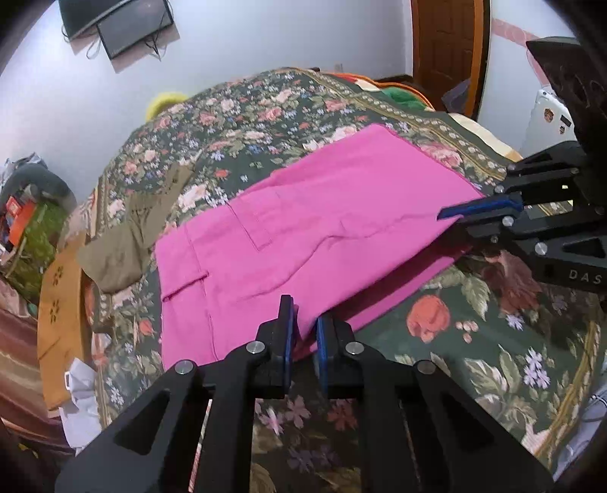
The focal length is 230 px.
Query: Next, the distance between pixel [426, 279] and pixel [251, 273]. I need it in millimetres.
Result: about 126 millimetres
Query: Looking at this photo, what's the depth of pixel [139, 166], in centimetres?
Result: about 50.3 centimetres
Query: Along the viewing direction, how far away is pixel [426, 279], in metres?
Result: about 0.131 metres
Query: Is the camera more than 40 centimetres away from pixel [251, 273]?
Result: no
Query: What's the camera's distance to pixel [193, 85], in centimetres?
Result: about 106.0 centimetres
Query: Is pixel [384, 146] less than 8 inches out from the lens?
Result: no
